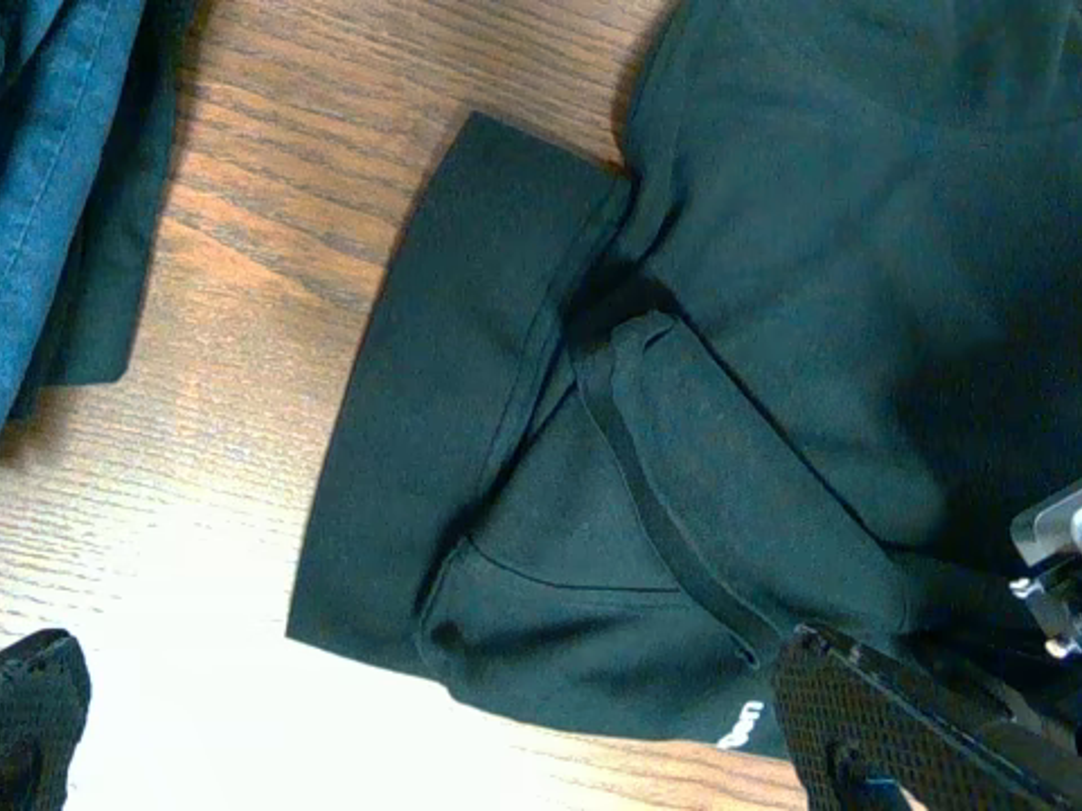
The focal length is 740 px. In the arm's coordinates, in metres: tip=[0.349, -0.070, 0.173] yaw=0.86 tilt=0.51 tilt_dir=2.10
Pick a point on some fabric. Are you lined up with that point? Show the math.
Fabric: at (735, 372)
Spot straight below the gripper: (346, 507)
Error right in the image ≈ 0.158 m
Error up in the image ≈ 0.053 m
Image right, in the arm's axes = (cos(yaw), sin(yaw)) = (cos(0.86), sin(0.86)) = (0.652, 0.758)
Image up, in the arm's axes = (-sin(yaw), cos(yaw)) = (-0.758, 0.652)
Move = error right × image right + error up × image up = 0.158 × (0.652, 0.758) + 0.053 × (-0.758, 0.652) = (0.063, 0.154) m
New position = tip + move = (0.349, -0.070) + (0.063, 0.154) = (0.412, 0.084) m
Distance to move = √(0.063² + 0.154²) = 0.166 m
Lined up (within 0.02 m)? 0.166 ≥ 0.02, so no
